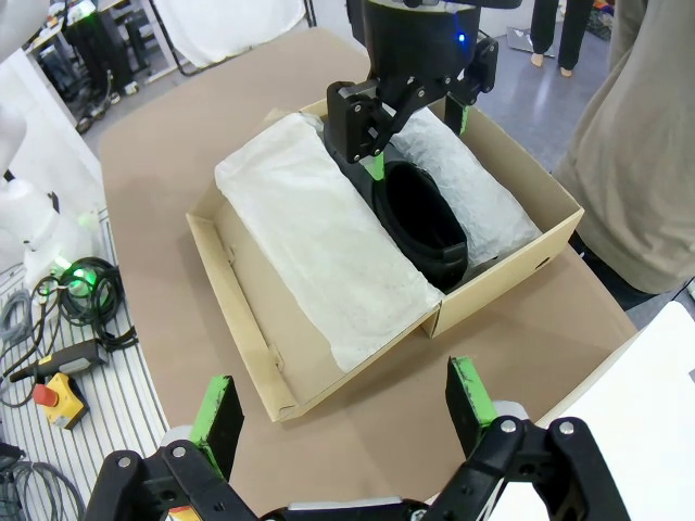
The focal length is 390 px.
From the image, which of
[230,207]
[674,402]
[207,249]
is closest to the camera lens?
[674,402]

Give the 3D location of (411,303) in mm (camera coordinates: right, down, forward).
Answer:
(61, 34, 377)

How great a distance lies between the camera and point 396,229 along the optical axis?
15.64 inches

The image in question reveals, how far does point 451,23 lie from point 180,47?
2612 millimetres

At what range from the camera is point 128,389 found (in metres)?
0.613

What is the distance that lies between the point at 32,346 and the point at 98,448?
0.994 ft

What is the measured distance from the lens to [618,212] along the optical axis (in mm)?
549

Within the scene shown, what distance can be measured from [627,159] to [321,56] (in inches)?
24.95

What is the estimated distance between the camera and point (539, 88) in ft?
6.574

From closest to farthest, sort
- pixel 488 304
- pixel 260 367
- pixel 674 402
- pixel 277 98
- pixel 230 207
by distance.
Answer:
pixel 674 402 < pixel 260 367 < pixel 488 304 < pixel 230 207 < pixel 277 98

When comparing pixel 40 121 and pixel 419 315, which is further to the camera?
pixel 40 121

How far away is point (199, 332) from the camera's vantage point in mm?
501

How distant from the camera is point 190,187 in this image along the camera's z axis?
24.71 inches

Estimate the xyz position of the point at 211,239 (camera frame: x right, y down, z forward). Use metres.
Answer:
(-0.198, -0.043, 0.544)

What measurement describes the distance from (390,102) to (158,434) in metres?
0.614

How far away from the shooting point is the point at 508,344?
1.471 ft

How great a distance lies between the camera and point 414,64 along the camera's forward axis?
0.220 m

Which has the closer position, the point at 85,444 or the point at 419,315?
the point at 419,315

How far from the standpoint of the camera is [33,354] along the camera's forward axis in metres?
0.635

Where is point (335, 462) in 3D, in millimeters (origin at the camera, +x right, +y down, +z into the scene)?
(-15, 220, 407)

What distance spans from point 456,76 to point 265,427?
412mm

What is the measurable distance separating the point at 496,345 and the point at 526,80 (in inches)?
87.49
